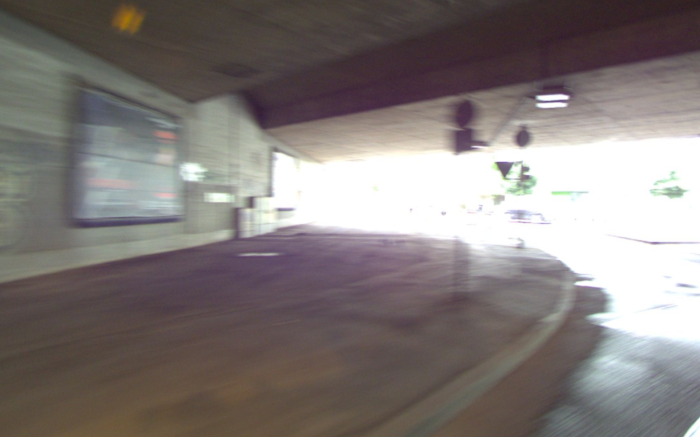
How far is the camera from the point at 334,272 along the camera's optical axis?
8.42 metres

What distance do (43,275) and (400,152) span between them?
19111 mm

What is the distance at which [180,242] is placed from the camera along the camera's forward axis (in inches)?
487

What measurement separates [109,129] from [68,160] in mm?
1248

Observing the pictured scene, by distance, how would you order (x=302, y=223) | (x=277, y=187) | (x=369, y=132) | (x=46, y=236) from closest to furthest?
(x=46, y=236) < (x=369, y=132) < (x=277, y=187) < (x=302, y=223)

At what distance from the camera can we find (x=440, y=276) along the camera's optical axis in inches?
319

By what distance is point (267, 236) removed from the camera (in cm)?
1664

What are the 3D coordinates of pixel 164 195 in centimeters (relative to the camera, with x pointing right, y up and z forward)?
(-482, 58, 1143)

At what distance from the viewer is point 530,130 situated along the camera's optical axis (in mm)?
16686

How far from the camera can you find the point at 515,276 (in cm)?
849

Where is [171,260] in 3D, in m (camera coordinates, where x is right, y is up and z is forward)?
(-3.99, -0.91, 9.82)

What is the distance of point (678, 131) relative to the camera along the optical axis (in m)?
15.8

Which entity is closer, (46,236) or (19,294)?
(19,294)

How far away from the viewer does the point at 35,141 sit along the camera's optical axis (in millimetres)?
7675

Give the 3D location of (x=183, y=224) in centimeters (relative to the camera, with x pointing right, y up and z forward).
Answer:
(-474, -17, 1248)

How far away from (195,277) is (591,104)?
11.9m

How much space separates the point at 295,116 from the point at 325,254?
752cm

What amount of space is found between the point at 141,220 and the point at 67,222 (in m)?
2.10

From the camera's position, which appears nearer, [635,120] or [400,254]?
[400,254]

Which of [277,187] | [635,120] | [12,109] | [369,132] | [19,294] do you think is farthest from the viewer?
[277,187]

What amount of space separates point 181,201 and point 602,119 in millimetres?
13791

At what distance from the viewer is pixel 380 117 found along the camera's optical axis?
1544 centimetres

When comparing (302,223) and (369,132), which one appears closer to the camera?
(369,132)
